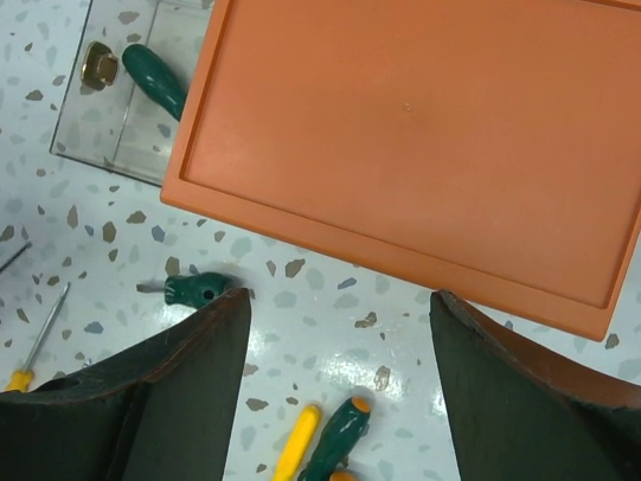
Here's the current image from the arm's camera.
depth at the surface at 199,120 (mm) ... 251
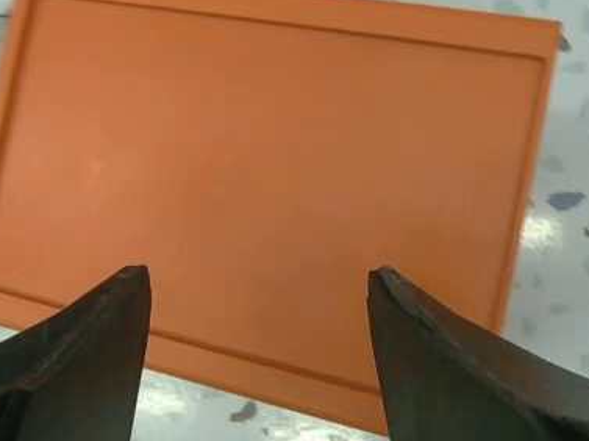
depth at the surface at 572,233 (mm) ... 361
